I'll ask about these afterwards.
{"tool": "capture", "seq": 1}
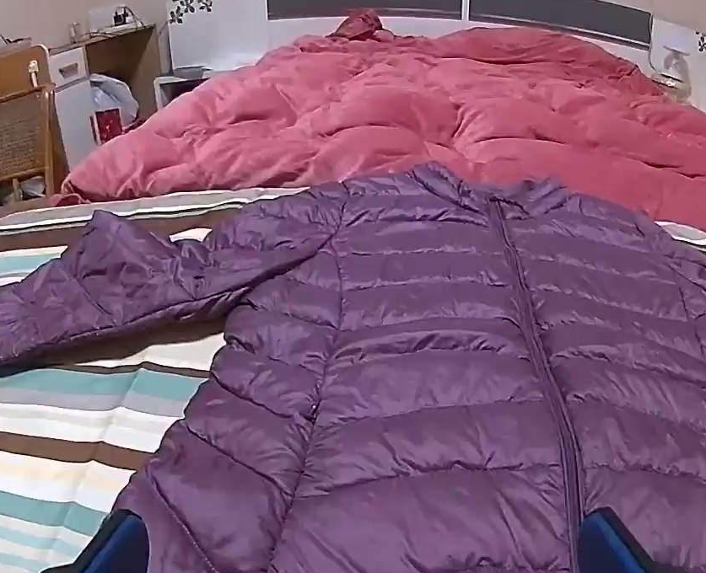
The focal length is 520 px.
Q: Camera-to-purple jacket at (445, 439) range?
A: 268 mm
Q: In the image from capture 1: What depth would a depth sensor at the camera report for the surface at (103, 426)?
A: 324 mm
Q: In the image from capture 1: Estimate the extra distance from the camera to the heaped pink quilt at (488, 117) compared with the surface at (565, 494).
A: 570 mm
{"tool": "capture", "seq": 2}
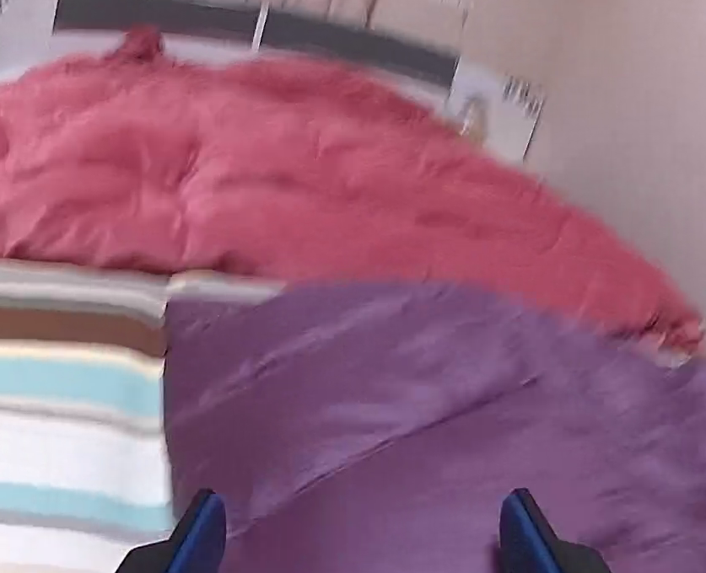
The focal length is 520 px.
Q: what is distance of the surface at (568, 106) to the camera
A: 2302 mm
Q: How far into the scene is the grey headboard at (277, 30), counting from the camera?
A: 2092 mm
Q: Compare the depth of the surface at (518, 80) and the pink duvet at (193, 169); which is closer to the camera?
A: the pink duvet at (193, 169)
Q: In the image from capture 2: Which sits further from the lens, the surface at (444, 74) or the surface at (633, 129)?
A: the surface at (444, 74)
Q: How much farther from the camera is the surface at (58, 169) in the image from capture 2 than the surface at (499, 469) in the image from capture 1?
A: 375 mm
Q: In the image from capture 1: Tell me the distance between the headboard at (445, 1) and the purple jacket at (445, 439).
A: 2341 mm
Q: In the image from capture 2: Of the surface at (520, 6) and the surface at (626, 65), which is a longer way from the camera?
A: the surface at (520, 6)
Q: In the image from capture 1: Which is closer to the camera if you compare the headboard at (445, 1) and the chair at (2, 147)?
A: the chair
